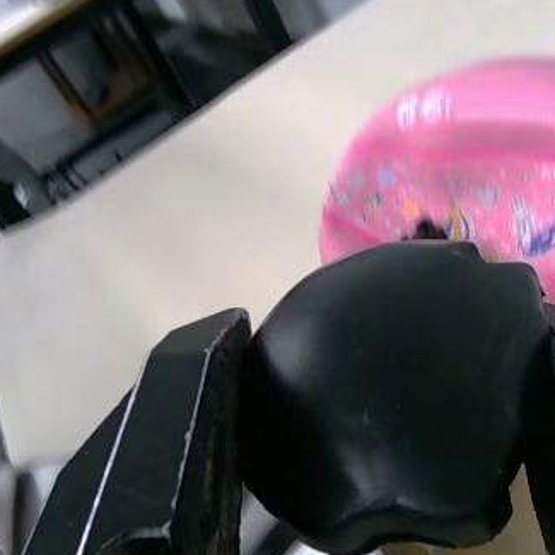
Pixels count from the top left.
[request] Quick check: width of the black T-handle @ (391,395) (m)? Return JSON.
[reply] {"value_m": 0.037}
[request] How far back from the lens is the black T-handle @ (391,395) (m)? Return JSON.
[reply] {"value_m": 0.076}
